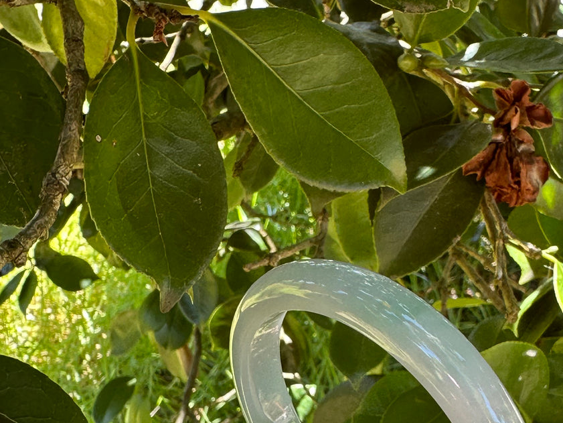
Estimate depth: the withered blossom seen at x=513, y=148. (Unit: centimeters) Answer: Somewhere near 57.5 cm.
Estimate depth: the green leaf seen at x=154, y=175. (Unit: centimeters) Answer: Somewhere near 49.6 cm.
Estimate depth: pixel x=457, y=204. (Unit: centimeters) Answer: Somewhere near 58.0 cm.
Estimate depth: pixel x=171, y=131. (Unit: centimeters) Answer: Somewhere near 50.3 cm.
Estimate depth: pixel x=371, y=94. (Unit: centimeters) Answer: Somewhere near 49.7 cm.
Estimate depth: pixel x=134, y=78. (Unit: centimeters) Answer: Somewhere near 50.4 cm.
